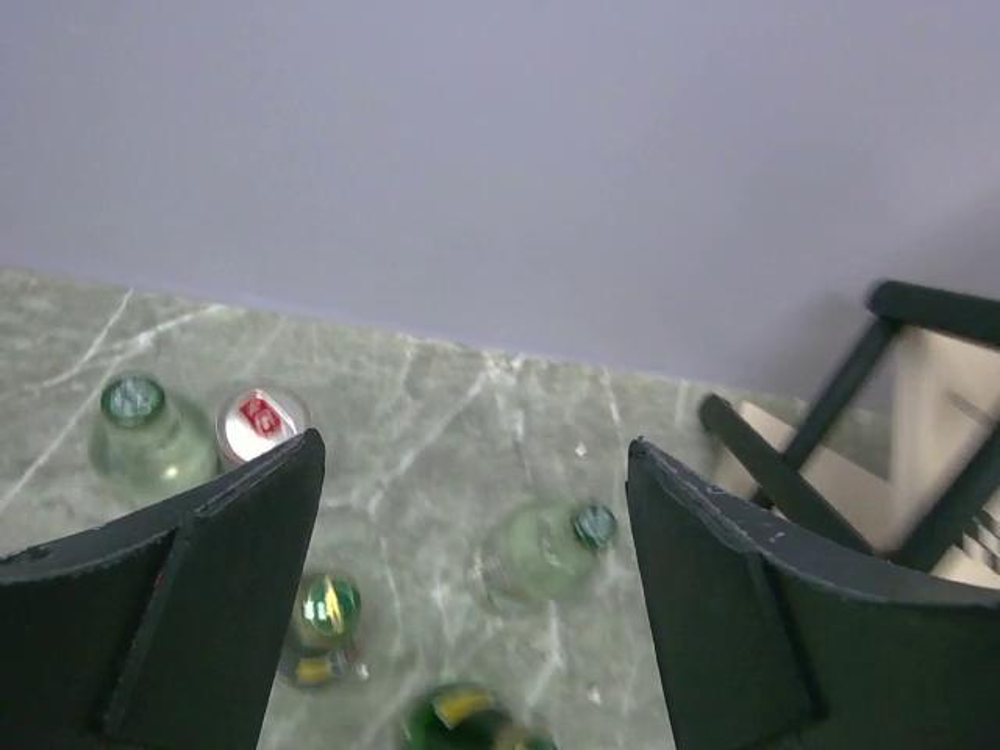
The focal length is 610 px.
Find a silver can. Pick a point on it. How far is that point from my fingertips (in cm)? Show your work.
Where the fingertips would meet: at (473, 451), depth: about 14.9 cm
Silver can: at (266, 414), depth: about 33.8 cm
Ahead = object depth - fingertip depth = 33.8 - 14.9 = 18.9 cm
Right of the fingertips: about -12.2 cm
Down from the fingertips: about 0.2 cm
Total distance = sqrt(ahead^2 + right^2 + down^2) = sqrt(18.9^2 + (-12.2)^2 + 0.2^2) = 22.5 cm
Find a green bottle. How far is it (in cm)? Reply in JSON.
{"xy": [460, 714], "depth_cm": 31.7}
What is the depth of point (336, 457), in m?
0.478
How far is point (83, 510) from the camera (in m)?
0.406
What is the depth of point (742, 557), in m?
0.080
